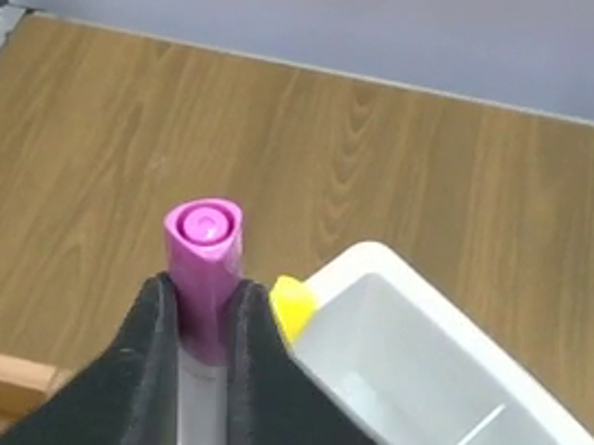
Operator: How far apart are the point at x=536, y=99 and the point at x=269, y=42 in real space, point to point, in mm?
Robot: 227 millimeters
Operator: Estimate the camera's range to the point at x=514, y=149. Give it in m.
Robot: 0.637 meters
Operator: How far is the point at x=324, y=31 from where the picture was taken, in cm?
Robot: 70.9 centimeters
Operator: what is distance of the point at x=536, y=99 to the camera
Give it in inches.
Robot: 28.0 inches
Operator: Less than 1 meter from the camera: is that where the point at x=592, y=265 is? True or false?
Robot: True
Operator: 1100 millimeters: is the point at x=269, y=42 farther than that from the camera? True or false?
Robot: False
